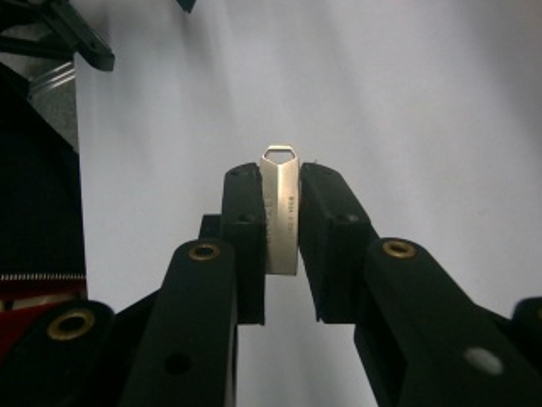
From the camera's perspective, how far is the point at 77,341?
0.055 meters

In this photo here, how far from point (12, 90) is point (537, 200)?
45.9 cm

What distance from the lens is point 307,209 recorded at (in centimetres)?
9.4

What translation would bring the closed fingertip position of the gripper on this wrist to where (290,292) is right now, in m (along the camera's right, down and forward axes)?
(0.007, 0.044, 0.097)

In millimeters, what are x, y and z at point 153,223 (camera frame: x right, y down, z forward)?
(-81, 13, 249)

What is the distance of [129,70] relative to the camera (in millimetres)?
298

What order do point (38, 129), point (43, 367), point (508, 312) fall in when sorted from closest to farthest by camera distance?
point (43, 367)
point (508, 312)
point (38, 129)

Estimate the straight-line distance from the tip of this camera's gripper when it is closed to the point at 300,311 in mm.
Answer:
108

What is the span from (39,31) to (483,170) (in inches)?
61.66

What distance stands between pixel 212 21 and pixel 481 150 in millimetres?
214

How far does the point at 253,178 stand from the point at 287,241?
0.062 feet

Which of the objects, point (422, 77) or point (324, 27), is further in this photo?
point (324, 27)

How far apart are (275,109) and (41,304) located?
220mm

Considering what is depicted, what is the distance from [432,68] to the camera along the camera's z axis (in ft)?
0.741

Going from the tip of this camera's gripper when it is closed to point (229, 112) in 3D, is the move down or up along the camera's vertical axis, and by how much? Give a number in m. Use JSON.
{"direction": "up", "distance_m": 0.070}

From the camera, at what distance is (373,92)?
23.2 cm

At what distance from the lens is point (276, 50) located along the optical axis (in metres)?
0.263

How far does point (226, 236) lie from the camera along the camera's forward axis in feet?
0.264

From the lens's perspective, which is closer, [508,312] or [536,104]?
[508,312]

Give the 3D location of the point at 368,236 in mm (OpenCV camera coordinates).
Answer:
(21, 7, 80)

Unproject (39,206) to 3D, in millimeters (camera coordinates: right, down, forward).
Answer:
(-188, 2, 289)

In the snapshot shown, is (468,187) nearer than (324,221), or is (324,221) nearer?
(324,221)

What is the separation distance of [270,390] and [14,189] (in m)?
0.260

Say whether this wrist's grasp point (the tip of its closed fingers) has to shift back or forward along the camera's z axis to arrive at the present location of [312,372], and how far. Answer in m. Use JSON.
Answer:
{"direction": "forward", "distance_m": 0.082}

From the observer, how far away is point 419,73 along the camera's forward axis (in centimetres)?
22.7

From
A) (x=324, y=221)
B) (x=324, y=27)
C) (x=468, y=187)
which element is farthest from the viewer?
(x=324, y=27)

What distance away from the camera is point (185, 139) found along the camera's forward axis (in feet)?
0.857
